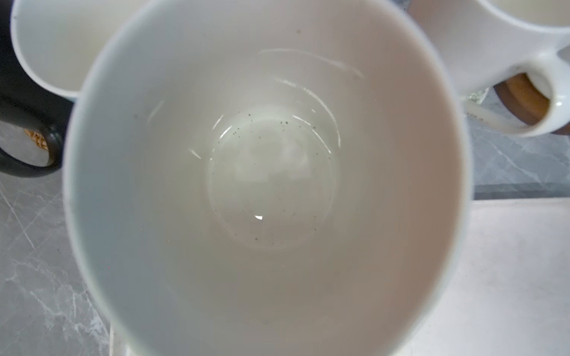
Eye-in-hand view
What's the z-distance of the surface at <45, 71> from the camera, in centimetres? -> About 12.3 centimetres.
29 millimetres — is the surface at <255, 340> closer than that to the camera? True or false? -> false
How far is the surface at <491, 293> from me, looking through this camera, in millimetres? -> Looks like 205 millimetres.
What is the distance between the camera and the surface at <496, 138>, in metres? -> Roughly 0.223 metres from the viewpoint.
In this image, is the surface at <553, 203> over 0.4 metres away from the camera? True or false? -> false
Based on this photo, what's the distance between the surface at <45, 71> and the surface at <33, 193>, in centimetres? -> Just about 16.2 centimetres.
